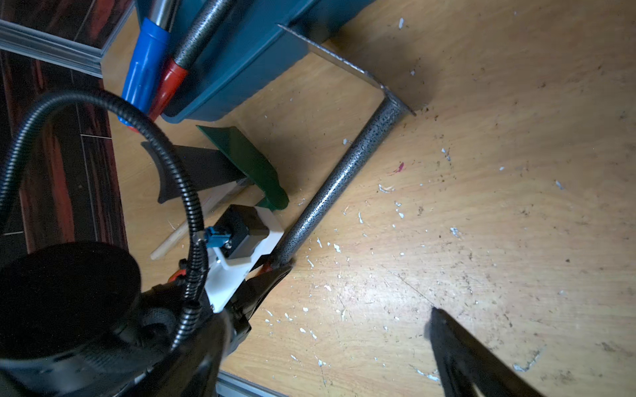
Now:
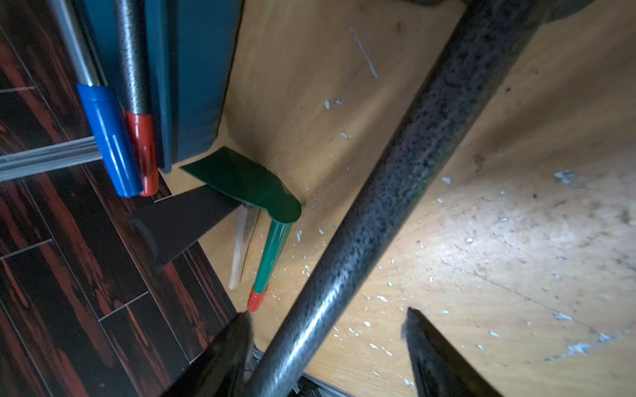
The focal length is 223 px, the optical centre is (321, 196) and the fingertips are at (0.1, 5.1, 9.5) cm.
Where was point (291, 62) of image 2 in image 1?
[330, 104]
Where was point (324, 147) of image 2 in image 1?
[328, 166]
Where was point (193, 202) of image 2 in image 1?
[197, 159]
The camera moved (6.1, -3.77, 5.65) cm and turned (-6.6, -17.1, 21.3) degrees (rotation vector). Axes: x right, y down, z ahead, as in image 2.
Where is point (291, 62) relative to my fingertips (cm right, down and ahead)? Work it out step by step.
Same point in image 1: (330, 104)
Lens distortion: small
With the camera's turn undone = (330, 104) rotated by (6.6, 17.1, -21.3) degrees = (357, 59)
Shift in x = 357 − 291 = 66 px
Pixels from centre = 357 − 321 = 36 px
Depth = (focal length × move right − pixels from centre × move ahead) / shift = (223 × 6.1 − 36 × 5.65) / 66 = (1360.3 − 203.4) / 66 = 1156.9 / 66 = 17.5 cm
Right of the camera ≈ -2.4 cm
Down from the camera ≈ -9.8 cm
Offset = (right, down, depth) − fingertips = (-2.4, -9.8, 17.5) − (0.1, 5.1, 9.5) = (-2.5, -14.9, 8.0) cm
Between the fingers? no
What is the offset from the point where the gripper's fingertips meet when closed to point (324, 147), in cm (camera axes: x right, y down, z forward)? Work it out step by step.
Same point in image 1: (328, 166)
Lens distortion: small
With the camera's turn undone = (328, 166) rotated by (6.6, 17.1, -21.3) degrees = (379, 124)
Shift in x = 379 − 324 = 55 px
Pixels from centre = 379 − 321 = 58 px
Depth = (focal length × move right − pixels from centre × move ahead) / shift = (223 × 6.1 − 58 × 5.65) / 55 = (1360.3 − 327.7) / 55 = 1032.6 / 55 = 18.8 cm
Right of the camera ≈ 0.2 cm
Down from the camera ≈ -3.9 cm
Offset = (right, down, depth) − fingertips = (0.2, -3.9, 18.8) − (0.1, 5.1, 9.5) = (0.1, -9.0, 9.3) cm
Between the fingers? no
